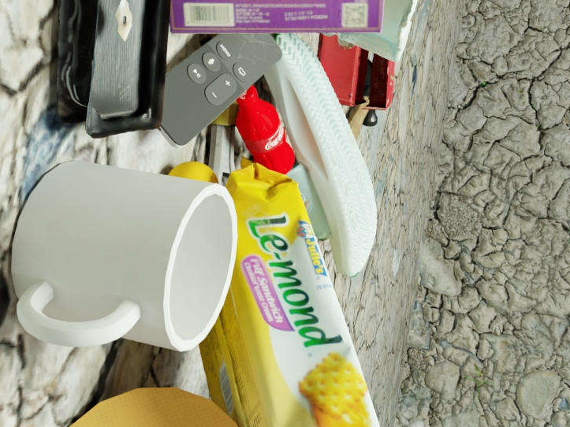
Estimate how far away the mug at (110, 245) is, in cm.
39.1
